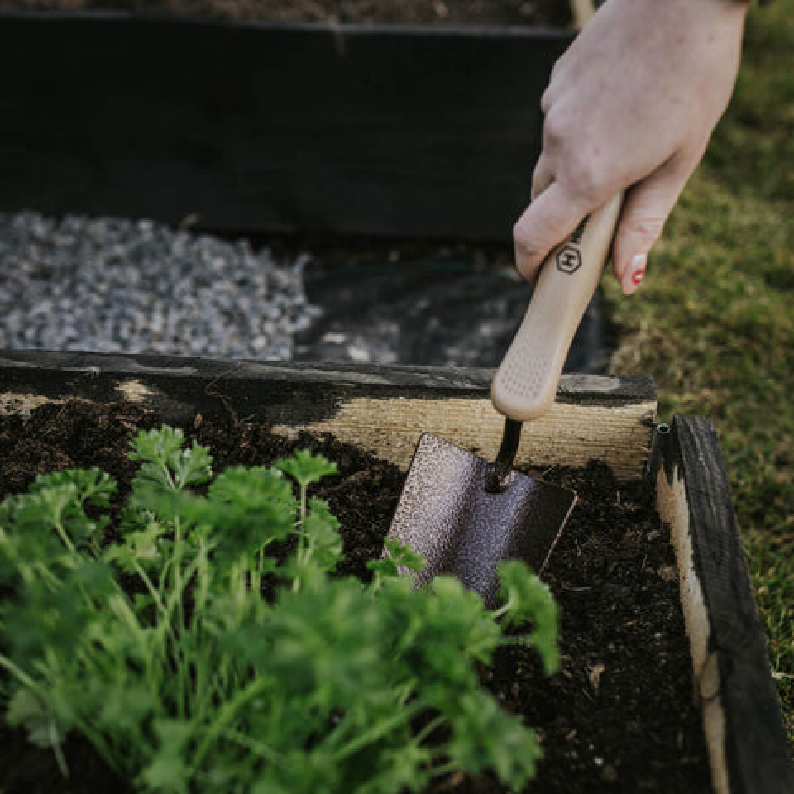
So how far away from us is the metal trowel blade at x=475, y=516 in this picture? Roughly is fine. 60 cm
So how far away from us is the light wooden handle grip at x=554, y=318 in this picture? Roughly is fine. 54 cm
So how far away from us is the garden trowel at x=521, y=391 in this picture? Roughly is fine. 54 cm
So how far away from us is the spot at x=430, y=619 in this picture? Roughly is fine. 45 cm
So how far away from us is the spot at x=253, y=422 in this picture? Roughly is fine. 62 cm
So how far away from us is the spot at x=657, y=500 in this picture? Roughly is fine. 61 cm
